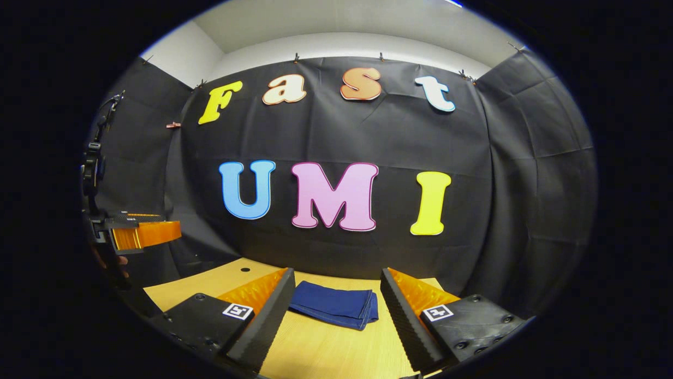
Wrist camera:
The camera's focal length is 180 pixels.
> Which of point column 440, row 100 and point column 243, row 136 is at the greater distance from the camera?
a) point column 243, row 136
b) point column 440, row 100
a)
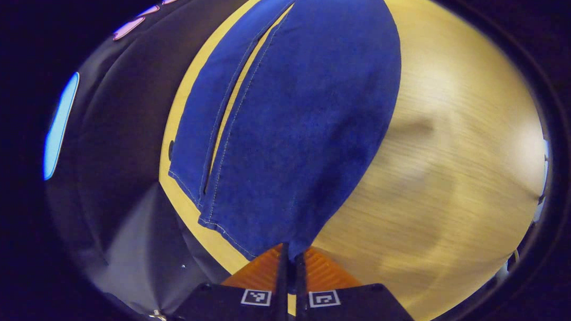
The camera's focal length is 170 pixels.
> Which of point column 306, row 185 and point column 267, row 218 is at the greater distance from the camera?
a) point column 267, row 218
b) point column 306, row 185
a)
